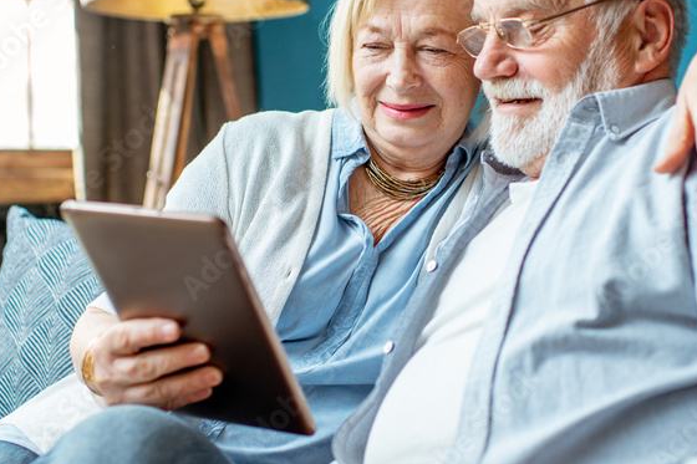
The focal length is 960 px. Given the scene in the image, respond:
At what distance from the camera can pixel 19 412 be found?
4.48ft

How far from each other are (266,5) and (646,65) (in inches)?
67.7

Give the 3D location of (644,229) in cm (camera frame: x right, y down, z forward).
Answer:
(28, 0, 91)

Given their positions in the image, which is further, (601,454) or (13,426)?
(13,426)

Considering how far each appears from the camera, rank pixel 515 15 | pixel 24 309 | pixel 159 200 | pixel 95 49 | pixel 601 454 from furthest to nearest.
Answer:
pixel 95 49 > pixel 159 200 > pixel 24 309 > pixel 515 15 > pixel 601 454

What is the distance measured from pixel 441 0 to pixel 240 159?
371 mm

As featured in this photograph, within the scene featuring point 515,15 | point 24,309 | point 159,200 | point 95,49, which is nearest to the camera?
point 515,15

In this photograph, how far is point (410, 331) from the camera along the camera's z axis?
1.12 metres

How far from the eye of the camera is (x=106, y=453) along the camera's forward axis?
911mm

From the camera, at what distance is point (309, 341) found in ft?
4.34

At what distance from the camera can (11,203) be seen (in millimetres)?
3053

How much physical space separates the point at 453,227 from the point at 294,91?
2.31 meters

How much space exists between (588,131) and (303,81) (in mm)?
2505

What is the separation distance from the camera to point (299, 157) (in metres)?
1.41

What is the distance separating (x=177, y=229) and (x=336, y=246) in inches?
18.2

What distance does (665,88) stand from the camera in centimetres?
113

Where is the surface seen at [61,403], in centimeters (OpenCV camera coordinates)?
(-40, 24, 134)

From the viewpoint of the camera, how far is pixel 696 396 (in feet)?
2.81

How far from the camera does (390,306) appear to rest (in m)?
1.27

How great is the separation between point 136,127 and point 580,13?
2445mm

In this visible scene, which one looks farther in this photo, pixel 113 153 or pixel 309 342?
pixel 113 153

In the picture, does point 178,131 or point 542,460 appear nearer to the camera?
point 542,460

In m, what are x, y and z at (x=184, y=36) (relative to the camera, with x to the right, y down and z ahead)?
(-0.45, -0.54, 2.64)
